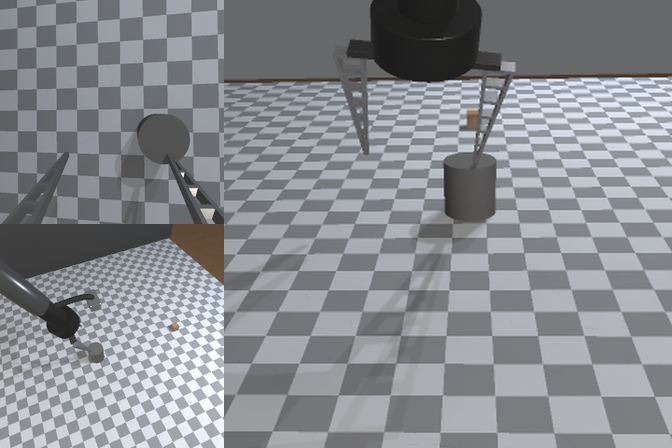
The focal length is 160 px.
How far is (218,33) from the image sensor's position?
0.627 ft

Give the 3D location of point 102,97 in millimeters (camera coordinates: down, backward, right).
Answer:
(-19, -211, -12)

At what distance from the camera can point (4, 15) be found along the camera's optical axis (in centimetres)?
23.2

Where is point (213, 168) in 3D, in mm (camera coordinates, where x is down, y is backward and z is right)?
(69, -191, 124)

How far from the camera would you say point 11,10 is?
0.757 feet

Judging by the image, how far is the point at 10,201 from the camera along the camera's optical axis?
229mm

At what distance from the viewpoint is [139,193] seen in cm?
20.3

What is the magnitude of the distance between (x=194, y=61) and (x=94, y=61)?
12.7cm

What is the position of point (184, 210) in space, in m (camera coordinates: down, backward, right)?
(0.122, -0.195, 0.090)

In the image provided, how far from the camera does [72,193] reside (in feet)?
0.708

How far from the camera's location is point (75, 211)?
215 mm

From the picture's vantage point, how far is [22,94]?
22.7 centimetres

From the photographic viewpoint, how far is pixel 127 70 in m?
0.206
